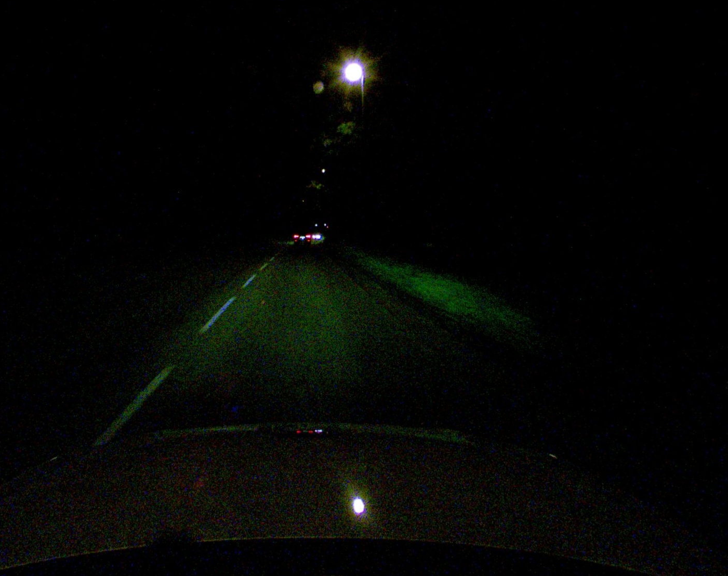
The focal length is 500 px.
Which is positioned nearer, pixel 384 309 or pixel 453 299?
pixel 453 299

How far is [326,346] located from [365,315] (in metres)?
2.47

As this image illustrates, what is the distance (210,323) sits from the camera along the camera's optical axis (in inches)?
319

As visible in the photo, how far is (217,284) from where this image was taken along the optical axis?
13702 millimetres

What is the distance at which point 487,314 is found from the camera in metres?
6.85

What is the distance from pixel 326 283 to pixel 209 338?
7.41 m

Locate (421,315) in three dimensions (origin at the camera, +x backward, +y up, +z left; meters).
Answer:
(-9.22, -0.46, -0.99)

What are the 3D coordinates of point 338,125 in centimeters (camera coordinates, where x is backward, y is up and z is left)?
(-2675, 865, 134)

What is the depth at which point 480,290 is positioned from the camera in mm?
7537

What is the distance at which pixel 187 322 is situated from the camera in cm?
806

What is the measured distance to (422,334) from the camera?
24.8 ft

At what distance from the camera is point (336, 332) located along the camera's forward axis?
7.63m

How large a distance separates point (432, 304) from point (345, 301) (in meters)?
2.39

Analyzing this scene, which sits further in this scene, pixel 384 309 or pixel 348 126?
pixel 348 126

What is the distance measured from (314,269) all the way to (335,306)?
30.1 feet

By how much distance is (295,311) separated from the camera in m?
9.52

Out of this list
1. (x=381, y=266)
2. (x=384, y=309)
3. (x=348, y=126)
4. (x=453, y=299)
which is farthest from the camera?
(x=348, y=126)

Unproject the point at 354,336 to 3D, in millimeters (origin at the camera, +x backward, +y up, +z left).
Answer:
(-7324, -675, 143)

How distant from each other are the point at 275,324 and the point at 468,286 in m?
3.05

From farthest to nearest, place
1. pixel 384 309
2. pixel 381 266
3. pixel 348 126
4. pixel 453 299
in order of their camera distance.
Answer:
pixel 348 126 > pixel 381 266 > pixel 384 309 > pixel 453 299

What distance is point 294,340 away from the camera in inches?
277

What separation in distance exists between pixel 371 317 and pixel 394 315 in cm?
45
